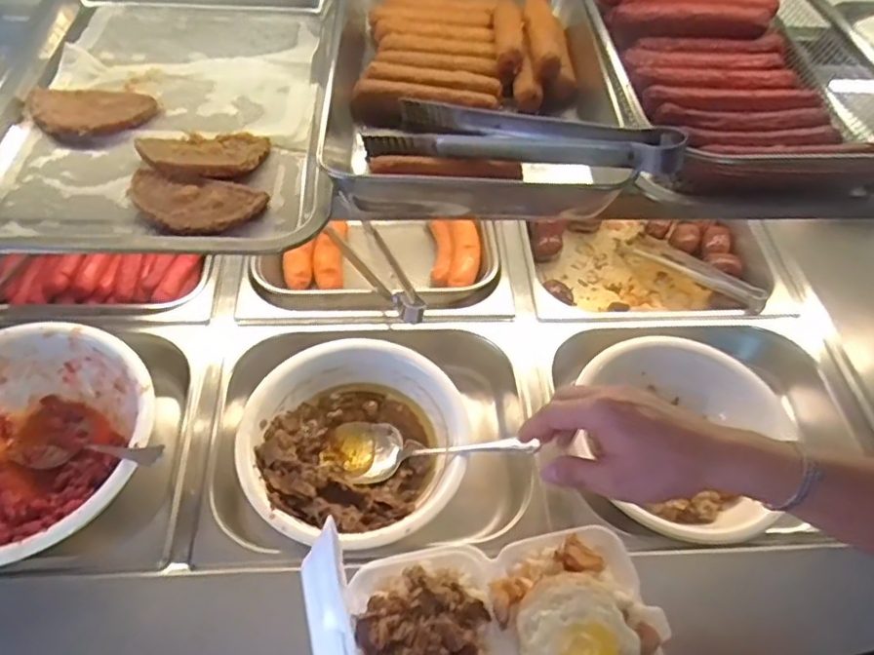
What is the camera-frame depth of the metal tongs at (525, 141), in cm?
43.6
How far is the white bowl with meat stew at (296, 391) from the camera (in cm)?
64.7
